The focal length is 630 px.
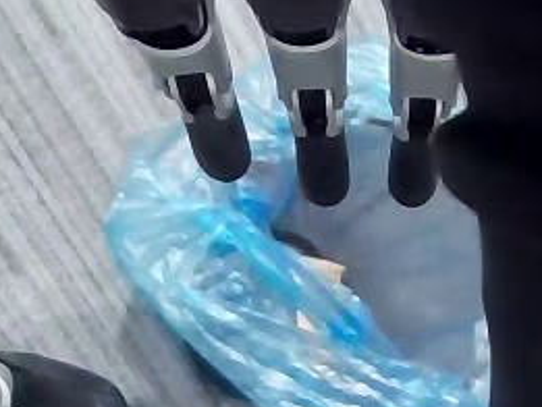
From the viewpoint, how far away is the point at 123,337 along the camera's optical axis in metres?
0.596

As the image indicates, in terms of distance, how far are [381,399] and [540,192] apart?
285 mm

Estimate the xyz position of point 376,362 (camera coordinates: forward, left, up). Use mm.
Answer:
(318, -53, -82)

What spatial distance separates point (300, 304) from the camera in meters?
0.319

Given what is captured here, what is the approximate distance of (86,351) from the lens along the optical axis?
58.8 centimetres

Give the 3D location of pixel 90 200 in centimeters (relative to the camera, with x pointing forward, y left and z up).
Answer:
(61.5, 15.0, -0.1)

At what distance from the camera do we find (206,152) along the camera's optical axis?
0.183 m

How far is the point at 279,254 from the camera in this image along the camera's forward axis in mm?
326

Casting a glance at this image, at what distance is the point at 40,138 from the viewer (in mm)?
617

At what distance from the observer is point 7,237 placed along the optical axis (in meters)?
0.595

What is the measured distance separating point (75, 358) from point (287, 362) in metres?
0.327

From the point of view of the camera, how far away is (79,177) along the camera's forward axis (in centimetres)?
61.7

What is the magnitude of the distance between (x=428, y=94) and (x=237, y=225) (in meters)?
0.208

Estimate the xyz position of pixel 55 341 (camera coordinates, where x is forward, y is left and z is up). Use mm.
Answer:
(585, 175, -119)

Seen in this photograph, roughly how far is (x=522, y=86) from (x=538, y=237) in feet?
0.046

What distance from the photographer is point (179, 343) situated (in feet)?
1.989
